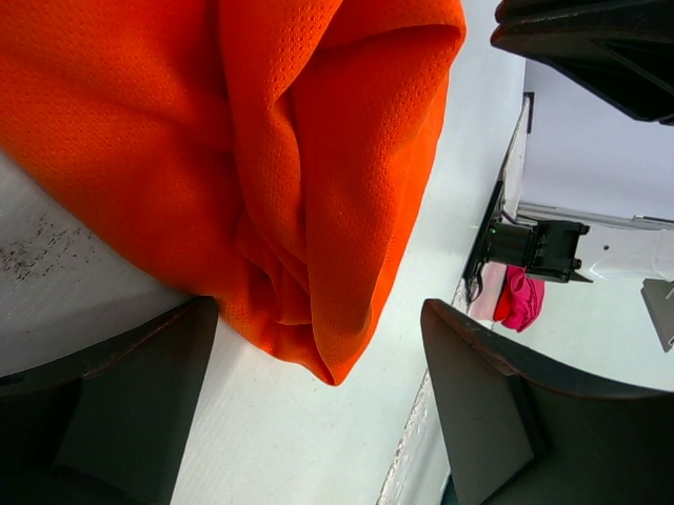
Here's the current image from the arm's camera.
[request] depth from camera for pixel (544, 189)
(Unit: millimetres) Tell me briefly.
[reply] Relative to the camera, pixel (544, 189) sits at a depth of 888 mm.
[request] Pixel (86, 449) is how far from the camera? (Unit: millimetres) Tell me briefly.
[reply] Measured from the camera, pixel (86, 449) is 74 mm away.
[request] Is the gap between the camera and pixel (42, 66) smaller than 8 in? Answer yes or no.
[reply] Yes
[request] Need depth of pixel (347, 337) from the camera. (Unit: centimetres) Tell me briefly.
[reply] The distance from the camera to pixel (347, 337) is 13.9 cm.
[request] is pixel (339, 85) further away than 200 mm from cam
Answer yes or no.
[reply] No
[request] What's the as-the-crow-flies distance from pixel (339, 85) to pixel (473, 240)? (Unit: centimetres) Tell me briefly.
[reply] The vector from pixel (339, 85) to pixel (473, 240) has a length of 51.7 cm.
